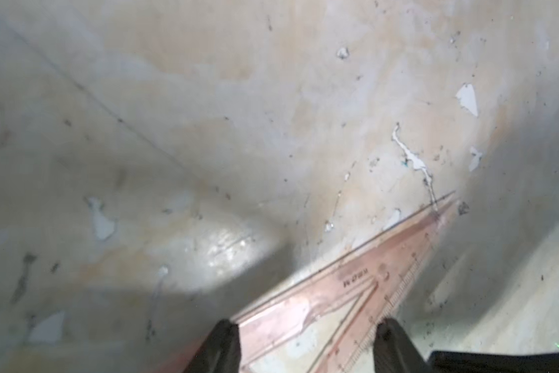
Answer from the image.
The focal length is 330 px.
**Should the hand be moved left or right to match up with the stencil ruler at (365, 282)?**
right

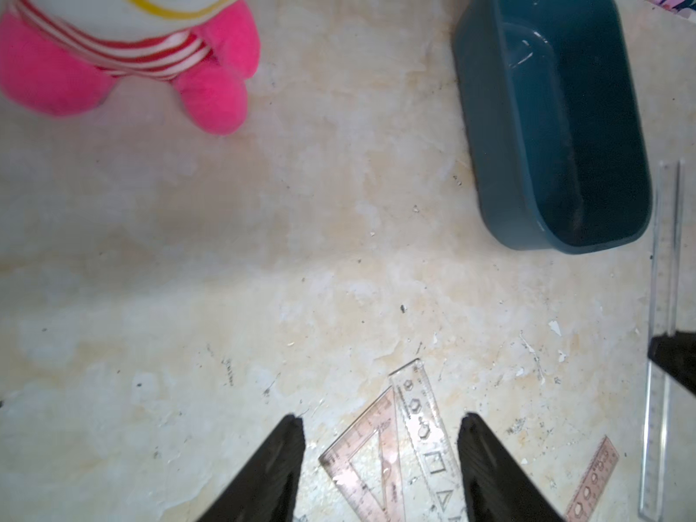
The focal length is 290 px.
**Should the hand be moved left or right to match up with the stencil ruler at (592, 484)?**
right

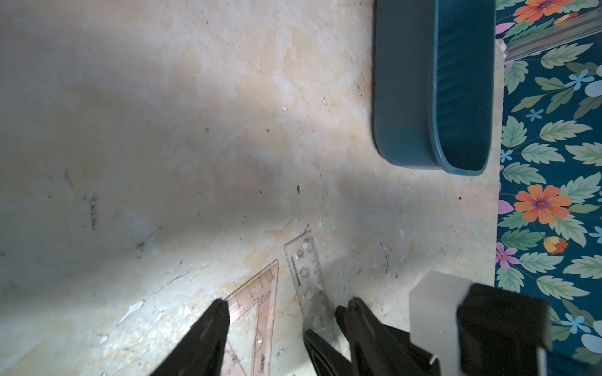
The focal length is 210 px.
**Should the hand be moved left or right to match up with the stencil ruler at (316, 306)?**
right

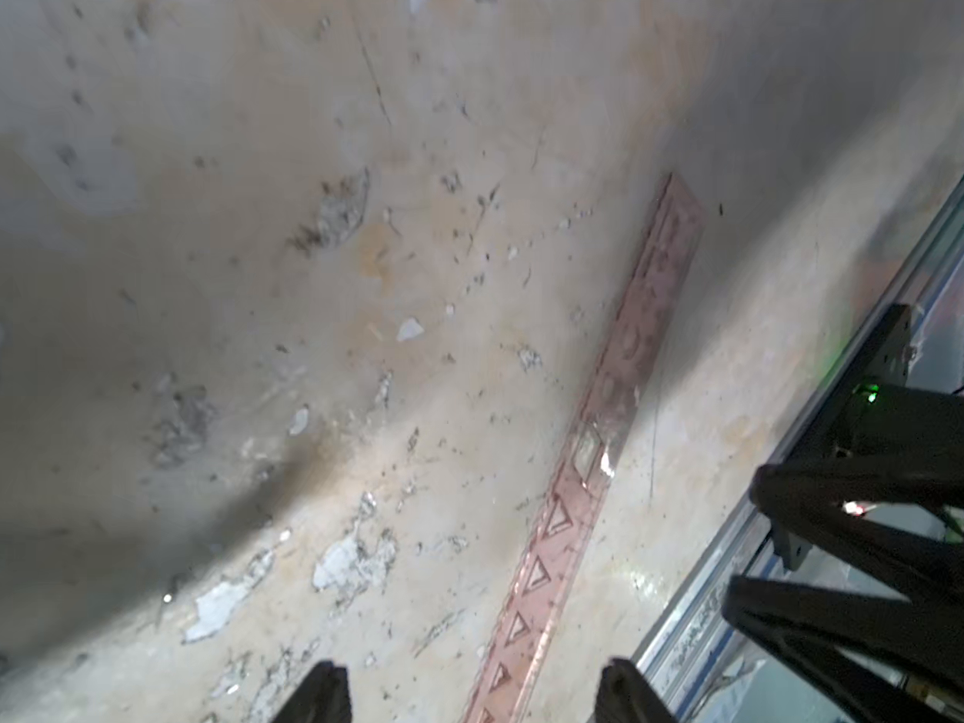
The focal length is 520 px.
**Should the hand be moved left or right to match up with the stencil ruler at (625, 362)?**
right

